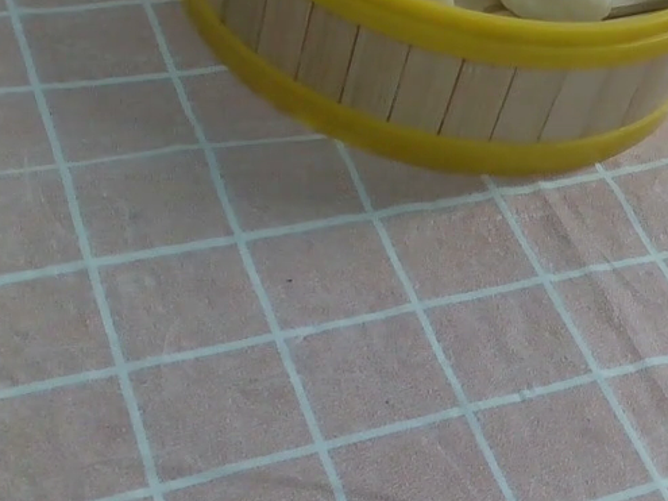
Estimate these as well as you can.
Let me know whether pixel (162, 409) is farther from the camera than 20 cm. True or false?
true
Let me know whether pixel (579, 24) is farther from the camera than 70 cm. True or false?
false
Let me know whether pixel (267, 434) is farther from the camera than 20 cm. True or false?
true
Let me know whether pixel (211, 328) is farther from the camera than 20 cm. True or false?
true
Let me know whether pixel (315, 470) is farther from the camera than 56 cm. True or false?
false
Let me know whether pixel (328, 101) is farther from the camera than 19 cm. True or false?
true
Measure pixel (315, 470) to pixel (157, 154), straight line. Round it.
about 13 cm
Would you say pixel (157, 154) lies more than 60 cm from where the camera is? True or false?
false
